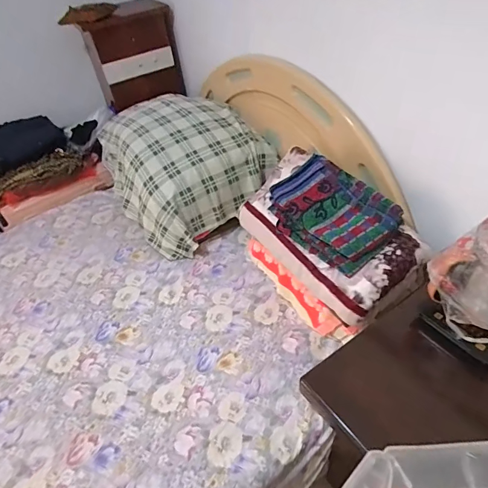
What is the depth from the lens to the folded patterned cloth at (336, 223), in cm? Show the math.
Edges: (280, 181), (382, 249)
Actual size across the view ~ 35.2 cm
Size in the image = sqrt((382 - 280)**2 + (249 - 181)**2) = 123 px
Focal length ~ 370 px
Distance = focal length * actual size / size in the image = 370 * 35.2 / 123 = 105.9 cm
